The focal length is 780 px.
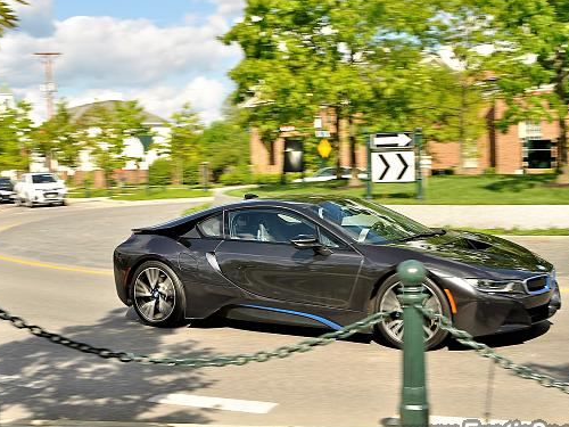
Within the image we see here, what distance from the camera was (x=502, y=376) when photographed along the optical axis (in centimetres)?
628

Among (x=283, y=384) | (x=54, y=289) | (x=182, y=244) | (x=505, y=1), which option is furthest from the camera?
(x=505, y=1)

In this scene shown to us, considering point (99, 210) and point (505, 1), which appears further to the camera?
point (99, 210)

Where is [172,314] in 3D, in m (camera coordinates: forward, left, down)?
(8.44, 1.20, 1.09)

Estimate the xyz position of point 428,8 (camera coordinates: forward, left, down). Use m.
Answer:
(31.04, -5.72, -8.13)

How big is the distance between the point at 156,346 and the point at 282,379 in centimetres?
181

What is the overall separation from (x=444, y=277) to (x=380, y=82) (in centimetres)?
2193

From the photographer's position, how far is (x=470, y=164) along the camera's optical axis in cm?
4666

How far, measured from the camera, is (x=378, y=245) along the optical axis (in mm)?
7438

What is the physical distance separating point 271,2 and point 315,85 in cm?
495

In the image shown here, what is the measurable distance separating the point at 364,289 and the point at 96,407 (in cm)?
264

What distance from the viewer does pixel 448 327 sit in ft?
14.4

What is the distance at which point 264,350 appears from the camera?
24.4 feet

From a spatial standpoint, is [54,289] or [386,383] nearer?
[386,383]

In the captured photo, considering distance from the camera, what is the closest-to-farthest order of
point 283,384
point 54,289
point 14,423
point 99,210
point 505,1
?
point 14,423
point 283,384
point 54,289
point 505,1
point 99,210

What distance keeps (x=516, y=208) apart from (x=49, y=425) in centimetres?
1457

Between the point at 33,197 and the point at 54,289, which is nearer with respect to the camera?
the point at 54,289

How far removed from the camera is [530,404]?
18.0ft

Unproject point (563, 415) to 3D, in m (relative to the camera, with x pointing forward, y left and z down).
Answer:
(5.26, -1.90, 1.37)

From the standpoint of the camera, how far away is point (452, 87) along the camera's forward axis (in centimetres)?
3422

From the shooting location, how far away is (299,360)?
7.05 metres

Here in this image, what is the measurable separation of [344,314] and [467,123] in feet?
95.0

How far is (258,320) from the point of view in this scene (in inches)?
309
